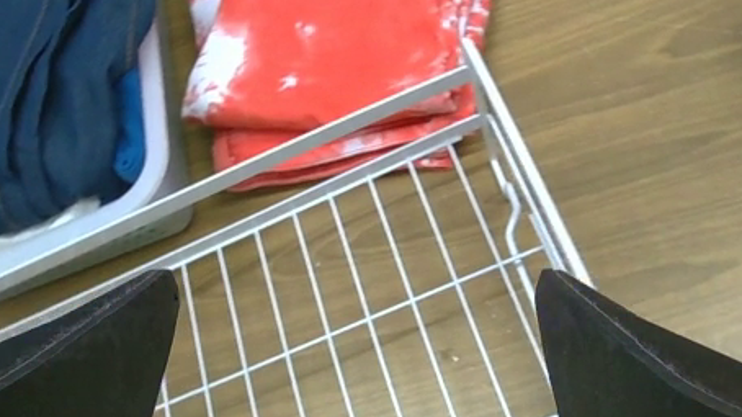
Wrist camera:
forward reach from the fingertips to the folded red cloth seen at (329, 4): 34 cm.
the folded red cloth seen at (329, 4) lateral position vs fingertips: Left 3 cm.
